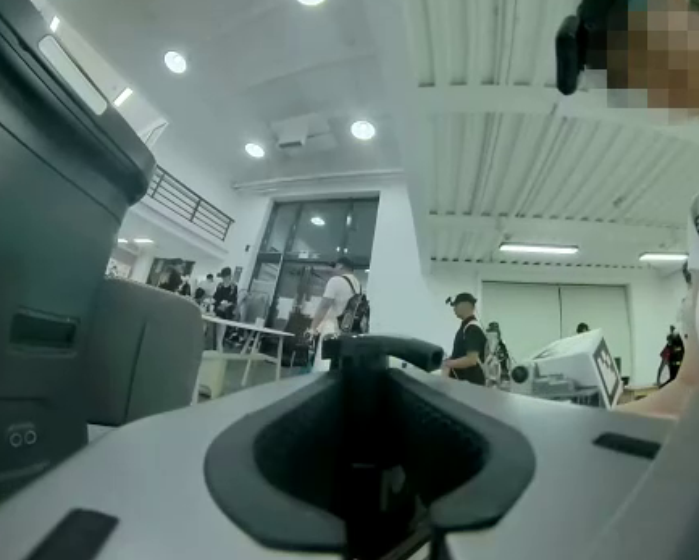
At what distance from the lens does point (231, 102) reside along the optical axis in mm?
3945

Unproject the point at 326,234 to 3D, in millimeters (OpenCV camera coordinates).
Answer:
(-550, -1083, 5740)

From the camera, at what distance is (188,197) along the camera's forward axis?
15.542ft

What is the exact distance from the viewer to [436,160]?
2101mm

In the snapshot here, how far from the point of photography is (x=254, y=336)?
259.0cm

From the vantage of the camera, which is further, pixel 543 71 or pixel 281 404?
pixel 543 71

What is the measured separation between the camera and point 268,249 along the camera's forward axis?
6.047 metres

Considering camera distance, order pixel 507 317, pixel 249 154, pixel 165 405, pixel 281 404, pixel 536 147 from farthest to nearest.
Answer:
pixel 249 154 > pixel 507 317 > pixel 536 147 > pixel 165 405 > pixel 281 404

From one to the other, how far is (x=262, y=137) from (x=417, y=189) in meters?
4.382

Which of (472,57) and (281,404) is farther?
(472,57)

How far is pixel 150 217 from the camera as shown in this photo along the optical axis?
4.065 metres

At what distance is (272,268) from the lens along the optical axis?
589.4cm

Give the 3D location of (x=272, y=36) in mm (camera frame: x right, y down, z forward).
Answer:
(-1281, -3752, 2622)

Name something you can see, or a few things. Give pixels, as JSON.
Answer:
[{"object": "dispenser", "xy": [380, 472]}]

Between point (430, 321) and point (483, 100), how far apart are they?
3.789 metres

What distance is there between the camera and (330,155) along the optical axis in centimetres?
506.3

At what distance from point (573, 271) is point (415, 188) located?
13.678 feet
